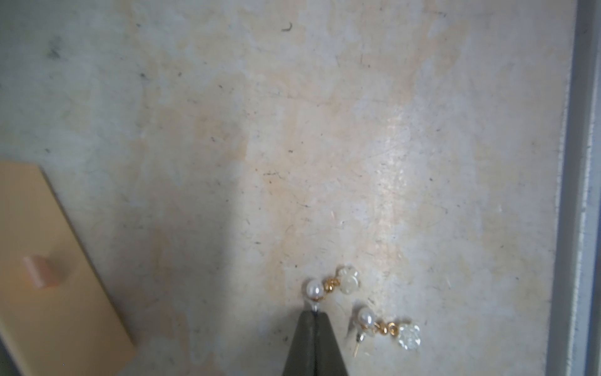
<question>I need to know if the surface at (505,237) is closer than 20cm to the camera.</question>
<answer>yep</answer>
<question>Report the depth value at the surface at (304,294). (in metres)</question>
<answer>0.094m</answer>
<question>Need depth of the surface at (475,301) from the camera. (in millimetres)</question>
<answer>99mm</answer>
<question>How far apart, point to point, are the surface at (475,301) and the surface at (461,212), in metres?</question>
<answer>0.040m</answer>
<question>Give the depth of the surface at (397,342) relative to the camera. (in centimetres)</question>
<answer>9.7cm</answer>
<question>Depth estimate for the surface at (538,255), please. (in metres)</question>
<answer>0.102m</answer>
